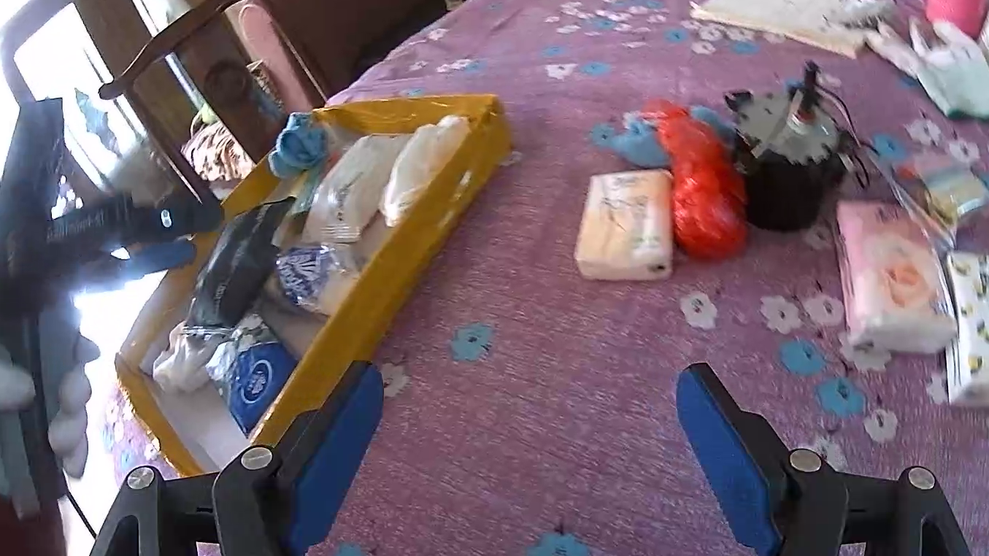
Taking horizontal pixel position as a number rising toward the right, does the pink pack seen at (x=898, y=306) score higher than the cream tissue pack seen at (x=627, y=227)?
yes

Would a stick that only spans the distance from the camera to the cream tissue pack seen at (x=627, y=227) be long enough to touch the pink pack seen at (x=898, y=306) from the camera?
yes

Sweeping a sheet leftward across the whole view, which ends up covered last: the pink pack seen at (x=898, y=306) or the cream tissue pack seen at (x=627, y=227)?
the cream tissue pack

